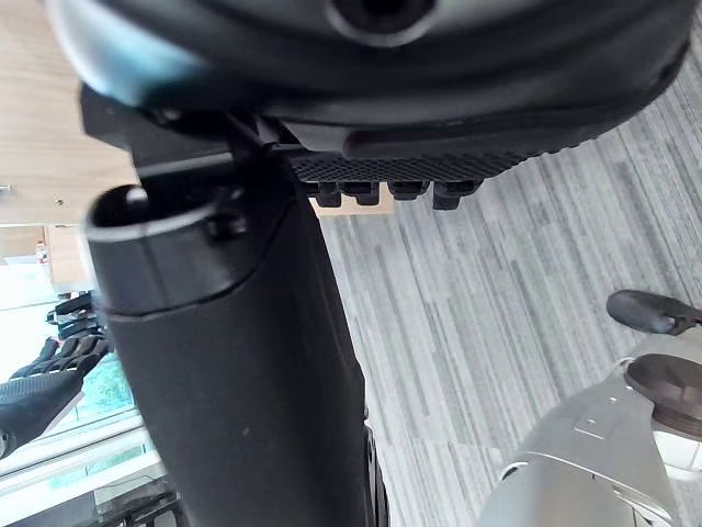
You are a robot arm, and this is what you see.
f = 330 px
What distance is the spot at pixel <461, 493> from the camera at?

929 mm

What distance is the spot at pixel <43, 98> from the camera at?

470 mm

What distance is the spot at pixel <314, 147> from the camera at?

68 mm

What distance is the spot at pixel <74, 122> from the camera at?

492 mm

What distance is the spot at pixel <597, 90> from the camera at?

52 mm

